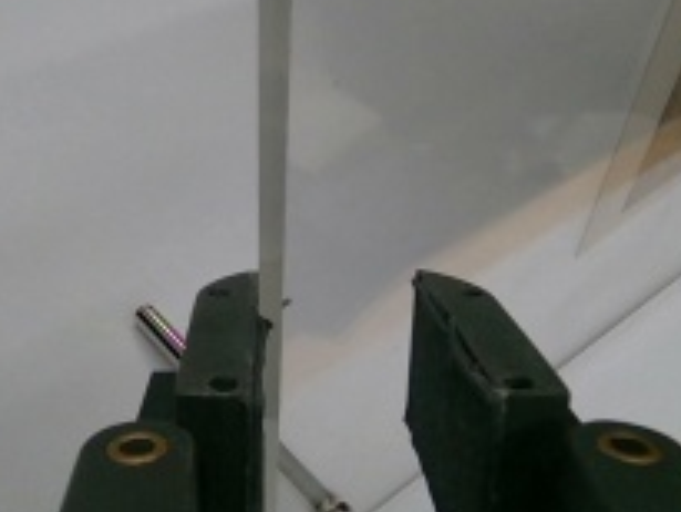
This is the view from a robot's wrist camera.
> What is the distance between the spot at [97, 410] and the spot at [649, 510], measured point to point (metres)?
0.122m
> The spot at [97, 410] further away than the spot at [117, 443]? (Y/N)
Y
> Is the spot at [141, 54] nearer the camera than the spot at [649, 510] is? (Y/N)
N
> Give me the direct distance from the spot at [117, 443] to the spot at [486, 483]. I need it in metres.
0.041m
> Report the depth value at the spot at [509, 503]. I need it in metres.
0.081m
